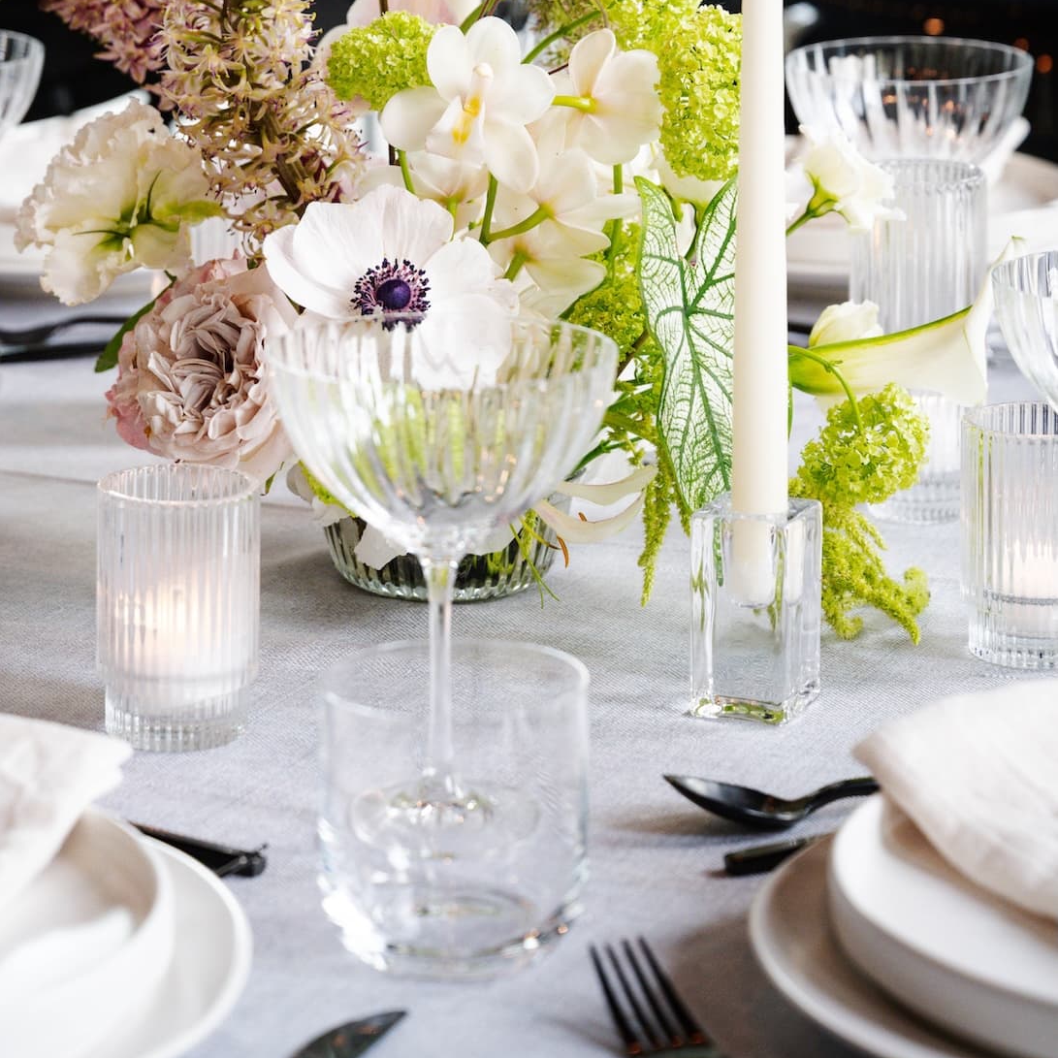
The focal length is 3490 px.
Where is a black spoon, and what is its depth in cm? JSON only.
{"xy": [763, 801], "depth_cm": 119.7}
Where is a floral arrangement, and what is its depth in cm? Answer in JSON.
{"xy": [459, 108], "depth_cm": 126.1}
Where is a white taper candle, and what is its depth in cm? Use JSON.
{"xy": [763, 185], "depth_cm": 124.6}
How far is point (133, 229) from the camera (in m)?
1.352
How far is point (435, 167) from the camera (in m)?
1.292
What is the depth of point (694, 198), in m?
1.346
